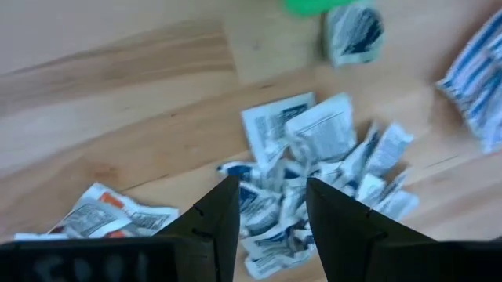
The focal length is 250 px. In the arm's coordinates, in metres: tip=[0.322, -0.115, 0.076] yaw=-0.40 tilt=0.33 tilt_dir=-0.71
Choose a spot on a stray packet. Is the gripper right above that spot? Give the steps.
Stray packet: at (319, 129)
Going straight down, the gripper lands at: (237, 130)
Gap right in the picture ≈ 0.052 m
Gap up in the picture ≈ 0.000 m
Picture right, in the arm's axes = (cos(yaw), sin(yaw)) = (cos(-0.40), sin(-0.40)) = (0.921, -0.389)
Picture up, in the arm's axes = (-sin(yaw), cos(yaw)) = (0.389, 0.921)
Move = gap right * picture right + gap up * picture up = 0.052 * (0.921, -0.389) + 0.000 * (0.389, 0.921) = (0.048, -0.020) m
Goal = tip + move = (0.322, -0.115) + (0.048, -0.020) = (0.370, -0.135) m
Length of the move = sqrt(0.048^2 + (-0.020)^2) = 0.052 m
Lined up (within 0.02 m)? 0.052 >= 0.02, so no
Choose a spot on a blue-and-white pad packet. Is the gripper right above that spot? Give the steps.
Blue-and-white pad packet: at (471, 82)
Going straight down, the gripper lands at: (237, 130)
Gap right in the picture ≈ 0.177 m
Gap up in the picture ≈ 0.024 m
Picture right, in the arm's axes = (cos(yaw), sin(yaw)) = (cos(-0.40), sin(-0.40)) = (0.921, -0.389)
Picture up, in the arm's axes = (-sin(yaw), cos(yaw)) = (0.389, 0.921)
Move = gap right * picture right + gap up * picture up = 0.177 * (0.921, -0.389) + 0.024 * (0.389, 0.921) = (0.172, -0.047) m
Goal = tip + move = (0.322, -0.115) + (0.172, -0.047) = (0.494, -0.162) m
Length of the move = sqrt(0.172^2 + (-0.047)^2) = 0.178 m
Lined up (within 0.02 m)? 0.178 >= 0.02, so no
